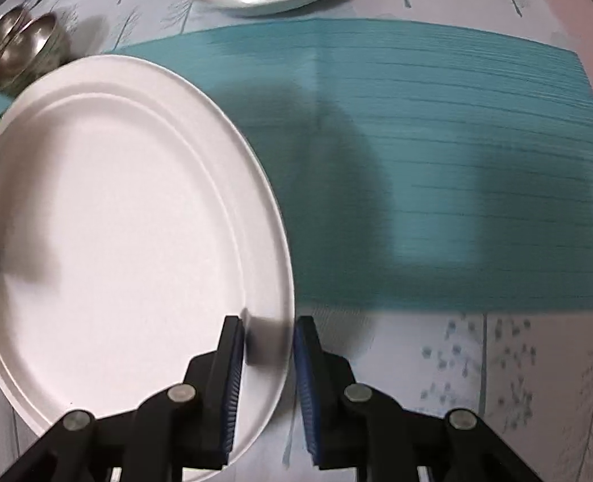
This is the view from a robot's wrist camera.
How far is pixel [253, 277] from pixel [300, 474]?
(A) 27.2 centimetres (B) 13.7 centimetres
(B)
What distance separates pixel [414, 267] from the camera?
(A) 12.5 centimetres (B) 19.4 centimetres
(B)
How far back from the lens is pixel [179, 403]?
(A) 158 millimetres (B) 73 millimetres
(B)
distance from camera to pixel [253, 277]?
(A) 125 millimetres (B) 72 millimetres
(A)
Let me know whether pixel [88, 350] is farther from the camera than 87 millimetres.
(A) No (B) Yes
(B)
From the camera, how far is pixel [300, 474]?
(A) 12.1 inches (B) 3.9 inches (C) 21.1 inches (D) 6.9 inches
(D)
